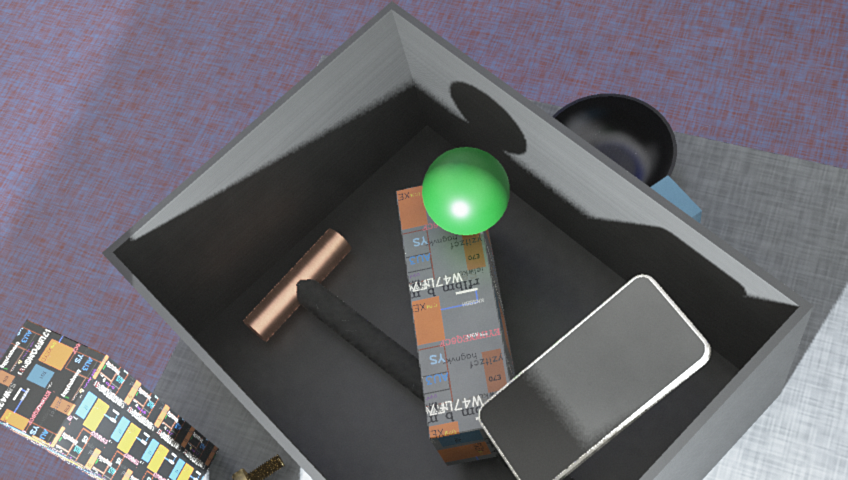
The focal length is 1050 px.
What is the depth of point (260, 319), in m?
0.891
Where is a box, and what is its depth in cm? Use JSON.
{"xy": [454, 328], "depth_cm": 78.6}
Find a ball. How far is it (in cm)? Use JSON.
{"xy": [465, 191], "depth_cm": 76.8}
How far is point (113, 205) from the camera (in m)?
1.865
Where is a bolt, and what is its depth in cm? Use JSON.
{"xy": [261, 470], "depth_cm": 84.4}
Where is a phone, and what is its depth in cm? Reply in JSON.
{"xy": [593, 382], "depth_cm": 71.0}
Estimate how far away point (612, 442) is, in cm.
81.8
